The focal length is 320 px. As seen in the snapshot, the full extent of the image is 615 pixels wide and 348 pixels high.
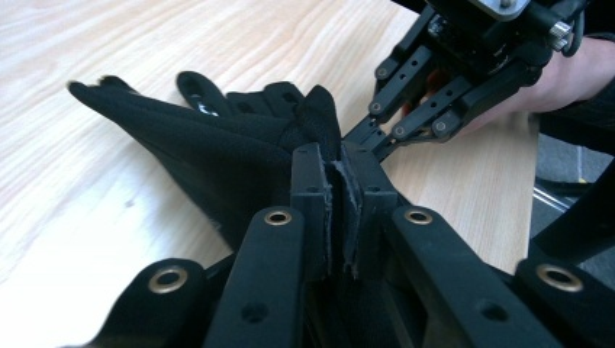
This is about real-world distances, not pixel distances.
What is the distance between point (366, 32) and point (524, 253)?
243mm

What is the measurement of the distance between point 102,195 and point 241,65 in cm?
14.4

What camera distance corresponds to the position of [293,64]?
0.27 m

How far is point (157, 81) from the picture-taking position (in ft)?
0.77

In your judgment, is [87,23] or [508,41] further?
[87,23]

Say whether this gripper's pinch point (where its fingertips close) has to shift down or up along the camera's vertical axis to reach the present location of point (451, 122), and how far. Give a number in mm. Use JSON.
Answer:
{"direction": "up", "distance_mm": 31}

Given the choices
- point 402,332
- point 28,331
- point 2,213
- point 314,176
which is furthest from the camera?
point 2,213

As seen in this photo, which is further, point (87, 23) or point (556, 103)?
point (87, 23)

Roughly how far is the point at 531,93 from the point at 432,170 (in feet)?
0.26

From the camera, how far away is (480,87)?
16.9cm

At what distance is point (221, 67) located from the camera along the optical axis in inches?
10.04

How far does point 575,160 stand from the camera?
1241 millimetres

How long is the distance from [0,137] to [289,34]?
8.94 inches

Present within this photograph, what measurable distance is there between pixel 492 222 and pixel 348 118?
130 mm

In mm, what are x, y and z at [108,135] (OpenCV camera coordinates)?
(-130, -25, 203)

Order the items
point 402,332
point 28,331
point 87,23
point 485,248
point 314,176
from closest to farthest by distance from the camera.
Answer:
point 402,332 < point 314,176 < point 28,331 < point 485,248 < point 87,23

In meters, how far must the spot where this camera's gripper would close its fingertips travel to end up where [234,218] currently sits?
0.08

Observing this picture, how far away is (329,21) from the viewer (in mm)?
320

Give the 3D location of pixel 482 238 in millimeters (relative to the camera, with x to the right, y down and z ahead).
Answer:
(120, 44, 215)

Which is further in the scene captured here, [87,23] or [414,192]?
[87,23]

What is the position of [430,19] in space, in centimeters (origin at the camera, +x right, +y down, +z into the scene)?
(7.3, -9.3, 18.8)

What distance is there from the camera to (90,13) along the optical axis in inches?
10.21

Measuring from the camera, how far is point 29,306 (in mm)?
147

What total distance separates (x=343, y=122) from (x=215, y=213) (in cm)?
12.3

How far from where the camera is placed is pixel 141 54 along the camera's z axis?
0.25 meters

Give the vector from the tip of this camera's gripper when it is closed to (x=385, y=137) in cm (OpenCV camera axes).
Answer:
(3.7, -2.4, 7.9)

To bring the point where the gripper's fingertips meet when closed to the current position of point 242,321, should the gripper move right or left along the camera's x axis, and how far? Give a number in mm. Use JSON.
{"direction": "left", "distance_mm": 20}
